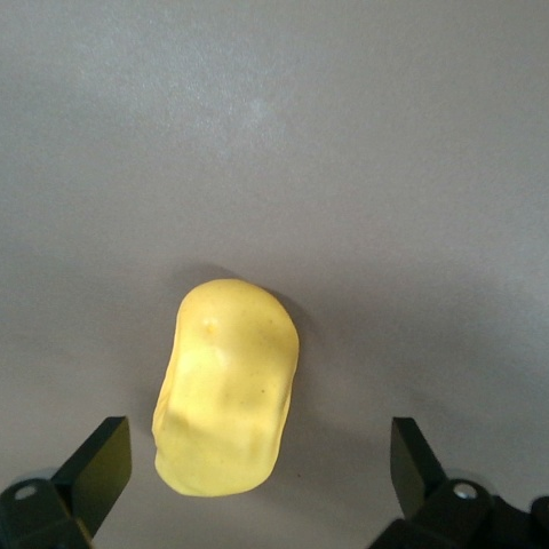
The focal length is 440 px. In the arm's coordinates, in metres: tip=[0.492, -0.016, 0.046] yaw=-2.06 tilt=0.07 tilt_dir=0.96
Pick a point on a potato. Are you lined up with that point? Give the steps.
Potato: at (221, 412)
Spot straight below the gripper: (262, 444)
Offset right in the picture ≈ -0.014 m
Offset up in the picture ≈ 0.014 m
Picture right, in the arm's axes = (cos(yaw), sin(yaw)) = (cos(-2.06), sin(-2.06)) = (-0.470, -0.883)
Picture up, in the arm's axes = (-sin(yaw), cos(yaw)) = (0.883, -0.470)
Move = offset right × picture right + offset up × picture up = -0.014 × (-0.470, -0.883) + 0.014 × (0.883, -0.470) = (0.019, 0.006) m
Target = tip + move = (0.492, -0.016) + (0.019, 0.006) = (0.511, -0.010) m
Length of the move = √(0.019² + 0.006²) = 0.01992 m
Lined up (within 0.02 m)? 0.01992 < 0.02, so yes
